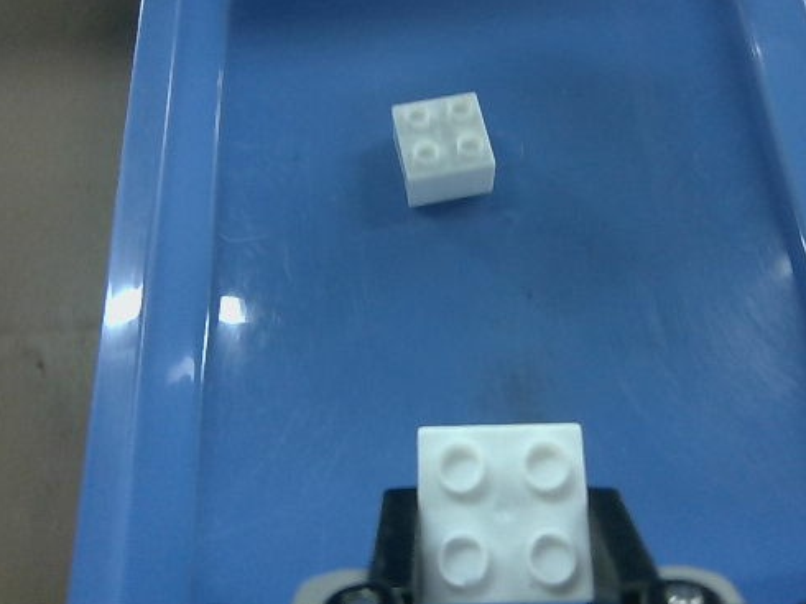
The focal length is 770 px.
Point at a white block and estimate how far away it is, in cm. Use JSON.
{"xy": [504, 538], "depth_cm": 14.3}
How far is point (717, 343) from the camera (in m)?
0.265
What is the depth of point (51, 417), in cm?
25.1
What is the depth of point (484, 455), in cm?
14.9
